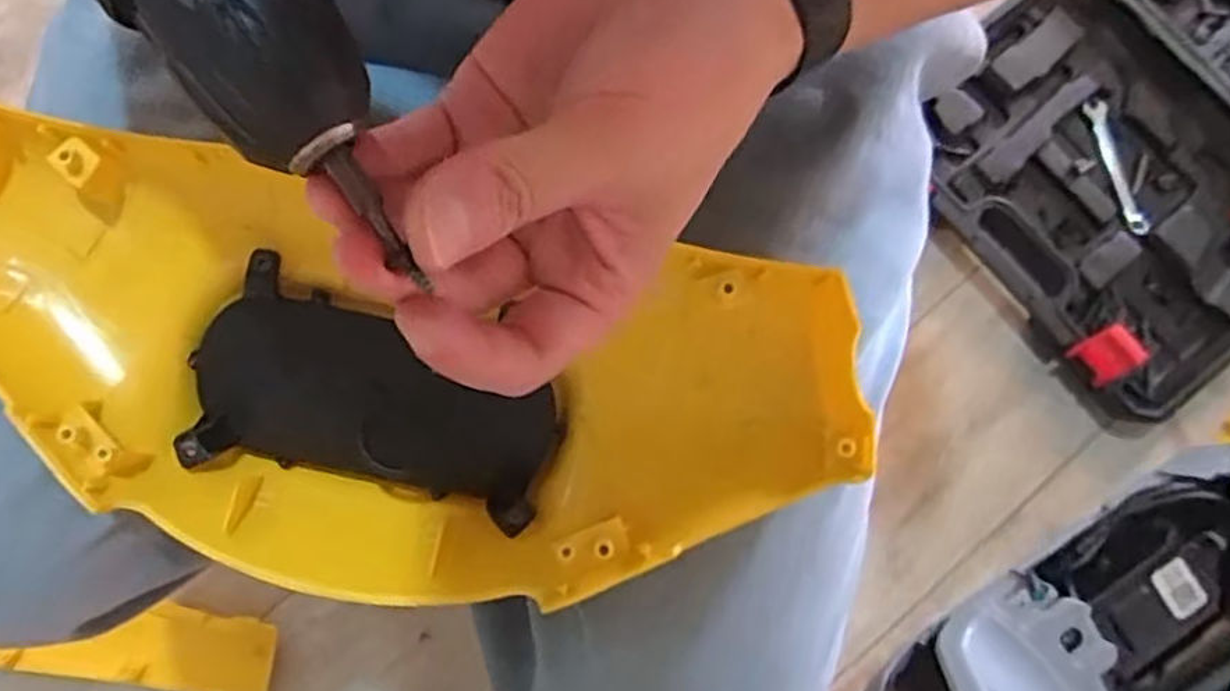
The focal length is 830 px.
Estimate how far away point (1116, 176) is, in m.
0.858
